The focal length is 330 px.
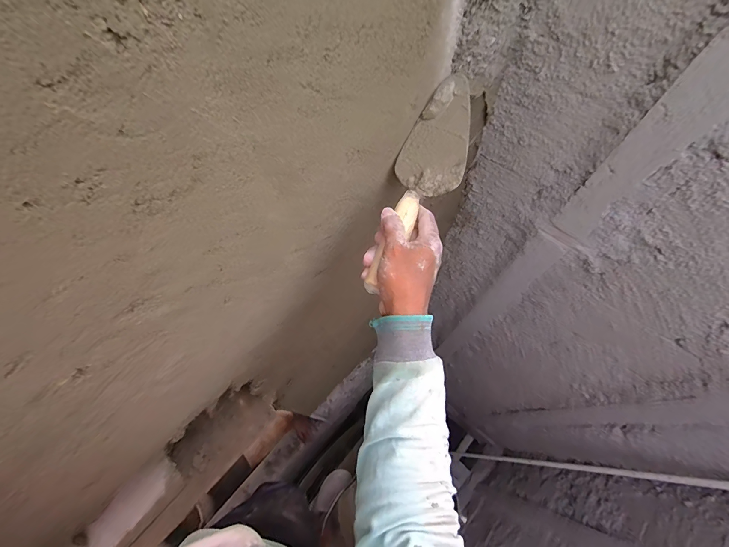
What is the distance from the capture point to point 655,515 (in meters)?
1.07

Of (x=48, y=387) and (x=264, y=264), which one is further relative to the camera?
(x=264, y=264)

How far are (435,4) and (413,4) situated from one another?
0.04m

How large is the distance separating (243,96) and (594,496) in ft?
5.97

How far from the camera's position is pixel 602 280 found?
30.12 inches

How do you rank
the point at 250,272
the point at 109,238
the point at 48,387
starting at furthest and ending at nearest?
the point at 250,272, the point at 48,387, the point at 109,238

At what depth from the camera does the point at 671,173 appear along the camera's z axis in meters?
0.53

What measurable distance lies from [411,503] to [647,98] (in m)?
0.61

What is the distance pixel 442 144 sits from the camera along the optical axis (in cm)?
42.3

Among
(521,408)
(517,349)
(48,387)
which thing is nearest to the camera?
(48,387)

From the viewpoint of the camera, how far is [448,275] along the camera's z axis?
4.113 feet

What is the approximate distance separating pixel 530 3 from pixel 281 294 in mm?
561

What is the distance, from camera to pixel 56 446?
0.30 metres

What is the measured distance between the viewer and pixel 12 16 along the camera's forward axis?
0.424 feet

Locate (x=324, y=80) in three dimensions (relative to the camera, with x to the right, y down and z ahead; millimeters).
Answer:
(-33, -159, 272)

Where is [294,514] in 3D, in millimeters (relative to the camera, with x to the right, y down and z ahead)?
(-159, 547, 749)

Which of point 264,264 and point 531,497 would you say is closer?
point 264,264

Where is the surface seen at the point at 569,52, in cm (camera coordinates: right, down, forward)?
(31.8, -34.2, 51.1)

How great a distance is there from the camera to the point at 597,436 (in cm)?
128.3

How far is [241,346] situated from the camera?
446 millimetres

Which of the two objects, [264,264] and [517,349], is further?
[517,349]

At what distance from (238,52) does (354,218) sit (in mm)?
273

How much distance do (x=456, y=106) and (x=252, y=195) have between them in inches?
11.15
